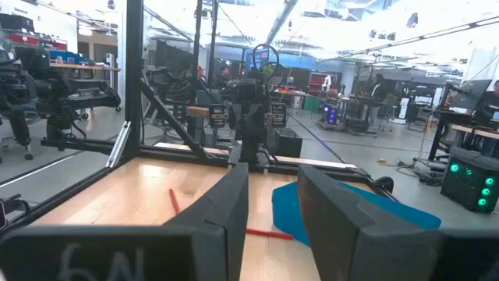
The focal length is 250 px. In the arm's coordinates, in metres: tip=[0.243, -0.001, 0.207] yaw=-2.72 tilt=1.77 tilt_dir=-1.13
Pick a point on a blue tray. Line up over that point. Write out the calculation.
Blue tray: at (288, 211)
Where the gripper would land: below the picture
Offset right in the picture: about 0.080 m
Offset up in the picture: about 0.323 m
Picture right, in the arm's axes = (cos(yaw), sin(yaw)) = (cos(-2.72), sin(-2.72)) = (-0.912, -0.409)
Picture up, in the arm's axes = (-sin(yaw), cos(yaw)) = (0.409, -0.912)
Move = offset right * picture right + offset up * picture up = 0.080 * (-0.912, -0.409) + 0.323 * (0.409, -0.912) = (0.059, -0.327) m
Target = tip + move = (0.243, -0.001) + (0.059, -0.327) = (0.302, -0.328) m
Length of the move = sqrt(0.059^2 + (-0.327)^2) = 0.332 m
Lined up already (within 0.02 m)? 0.332 >= 0.02, so no
